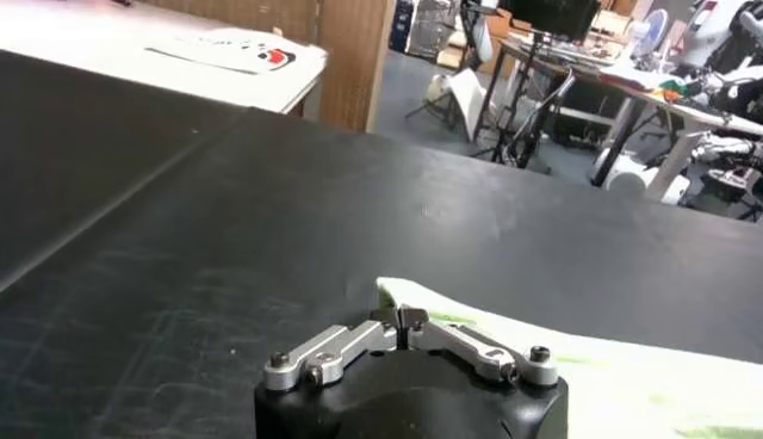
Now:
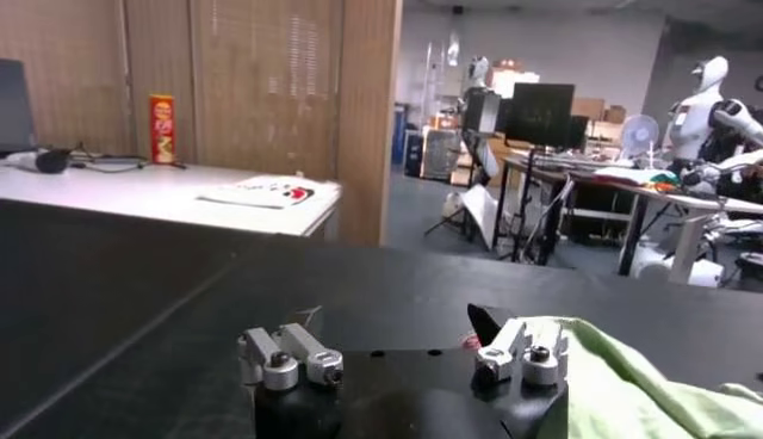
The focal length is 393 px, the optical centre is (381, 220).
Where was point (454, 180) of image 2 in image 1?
[442, 60]
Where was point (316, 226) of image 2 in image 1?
[296, 101]
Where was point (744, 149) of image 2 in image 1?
[751, 62]
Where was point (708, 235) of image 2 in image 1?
[694, 151]
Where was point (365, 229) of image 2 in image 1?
[351, 109]
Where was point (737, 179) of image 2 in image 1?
[733, 94]
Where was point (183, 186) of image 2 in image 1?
[127, 30]
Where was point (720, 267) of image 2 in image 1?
[687, 182]
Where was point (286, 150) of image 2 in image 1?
[259, 1]
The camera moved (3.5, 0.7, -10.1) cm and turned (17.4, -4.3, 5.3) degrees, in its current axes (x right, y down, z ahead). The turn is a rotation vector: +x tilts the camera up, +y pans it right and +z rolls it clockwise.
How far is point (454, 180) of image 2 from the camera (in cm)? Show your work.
Match in image 1: (442, 60)
Lens distortion: small
Corrected for the turn = (442, 60) rotated by (-17.4, 4.3, -5.3) degrees = (458, 180)
Disparity in x = 458 - 454 = 4 px, too small to triangulate
Depth by eye ~ 621.8 cm
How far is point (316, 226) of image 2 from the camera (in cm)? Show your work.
Match in image 1: (296, 101)
Lens distortion: small
Corrected for the turn = (296, 101) rotated by (-17.4, 4.3, -5.3) degrees = (325, 231)
Disparity in x = 325 - 316 = 9 px, too small to triangulate
Depth by eye ~ 88.9 cm
